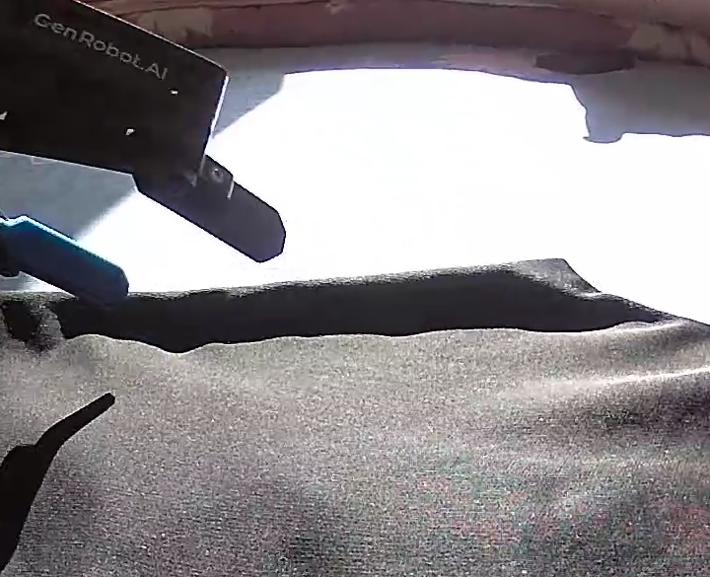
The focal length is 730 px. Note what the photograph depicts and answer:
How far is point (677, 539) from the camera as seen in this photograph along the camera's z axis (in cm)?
18.1

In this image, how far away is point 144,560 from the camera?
0.19 metres

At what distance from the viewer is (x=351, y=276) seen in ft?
1.03

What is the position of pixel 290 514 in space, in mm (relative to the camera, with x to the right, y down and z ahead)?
(-18, 64, 202)

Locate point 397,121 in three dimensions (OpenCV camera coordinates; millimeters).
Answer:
(35, -138, 596)

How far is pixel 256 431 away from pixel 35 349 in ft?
0.40

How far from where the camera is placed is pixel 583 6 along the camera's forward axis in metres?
0.94

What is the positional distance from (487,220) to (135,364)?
0.21m

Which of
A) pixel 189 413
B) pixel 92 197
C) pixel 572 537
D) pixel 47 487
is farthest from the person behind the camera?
pixel 92 197

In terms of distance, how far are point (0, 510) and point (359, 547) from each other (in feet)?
0.38

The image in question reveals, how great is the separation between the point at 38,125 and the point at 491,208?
11.97 inches

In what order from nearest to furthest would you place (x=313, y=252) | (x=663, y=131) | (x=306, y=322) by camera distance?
(x=306, y=322) < (x=313, y=252) < (x=663, y=131)

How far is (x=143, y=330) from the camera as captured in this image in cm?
29.8

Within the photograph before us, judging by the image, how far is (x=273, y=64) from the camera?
899 millimetres

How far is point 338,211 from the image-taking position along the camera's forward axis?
41.9 cm

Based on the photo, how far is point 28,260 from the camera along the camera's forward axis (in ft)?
0.78

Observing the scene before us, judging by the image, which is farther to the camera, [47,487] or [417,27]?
[417,27]

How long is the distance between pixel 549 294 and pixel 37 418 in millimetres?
207

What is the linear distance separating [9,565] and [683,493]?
0.20 m

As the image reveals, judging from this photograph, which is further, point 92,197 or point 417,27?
point 417,27

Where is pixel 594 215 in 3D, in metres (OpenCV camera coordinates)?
(0.136, -0.045, 0.407)

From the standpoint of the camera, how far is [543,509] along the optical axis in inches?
7.70
